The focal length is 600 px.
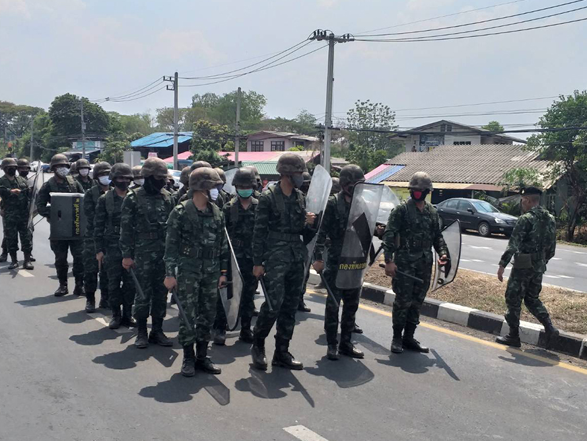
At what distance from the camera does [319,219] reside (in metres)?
5.35

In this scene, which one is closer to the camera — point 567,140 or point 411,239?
point 411,239

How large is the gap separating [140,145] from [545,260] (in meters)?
57.4

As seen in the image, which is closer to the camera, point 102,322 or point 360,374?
point 360,374

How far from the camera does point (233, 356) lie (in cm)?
571

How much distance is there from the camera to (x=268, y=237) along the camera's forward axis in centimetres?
526

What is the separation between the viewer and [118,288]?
6.48 meters

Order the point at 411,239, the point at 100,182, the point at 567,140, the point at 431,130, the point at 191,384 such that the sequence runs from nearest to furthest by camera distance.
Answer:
1. the point at 191,384
2. the point at 411,239
3. the point at 100,182
4. the point at 567,140
5. the point at 431,130

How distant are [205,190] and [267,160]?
44.4 meters

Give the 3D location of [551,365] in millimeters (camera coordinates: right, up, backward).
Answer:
(2406, -1351, -5626)

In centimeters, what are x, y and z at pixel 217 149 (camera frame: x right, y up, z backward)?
(-655, 615, -5150)

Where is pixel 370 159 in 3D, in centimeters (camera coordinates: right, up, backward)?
(564, 453, -4418)

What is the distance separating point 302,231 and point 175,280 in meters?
1.20

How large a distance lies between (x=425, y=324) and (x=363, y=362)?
1.76 m

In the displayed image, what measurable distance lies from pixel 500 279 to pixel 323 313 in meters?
2.32

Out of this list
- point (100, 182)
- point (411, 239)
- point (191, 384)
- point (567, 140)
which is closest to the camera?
point (191, 384)

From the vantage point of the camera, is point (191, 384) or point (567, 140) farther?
point (567, 140)

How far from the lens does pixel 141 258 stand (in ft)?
19.3

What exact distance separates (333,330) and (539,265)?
232 centimetres

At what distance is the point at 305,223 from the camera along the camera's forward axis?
5295 mm

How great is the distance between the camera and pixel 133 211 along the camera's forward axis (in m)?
5.94

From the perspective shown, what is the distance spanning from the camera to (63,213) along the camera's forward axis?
7.83 m

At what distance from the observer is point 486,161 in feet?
108
